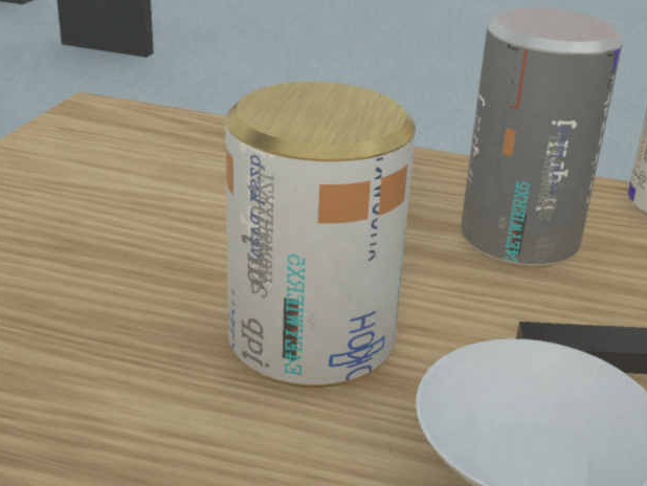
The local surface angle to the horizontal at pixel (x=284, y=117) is 0°.
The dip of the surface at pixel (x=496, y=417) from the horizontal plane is 36°.
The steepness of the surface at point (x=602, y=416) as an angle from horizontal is 41°.
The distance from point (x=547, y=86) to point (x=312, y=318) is 16.2 centimetres.
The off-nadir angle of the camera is 60°.
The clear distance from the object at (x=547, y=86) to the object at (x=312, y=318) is 8.1 centimetres.
